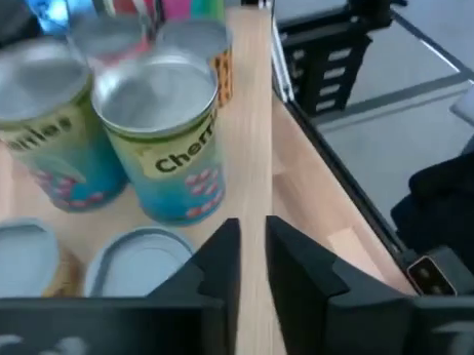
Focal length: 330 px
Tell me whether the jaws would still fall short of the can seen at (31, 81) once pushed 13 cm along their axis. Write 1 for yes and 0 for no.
0
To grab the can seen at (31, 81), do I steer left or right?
Left, as far as I can tell.
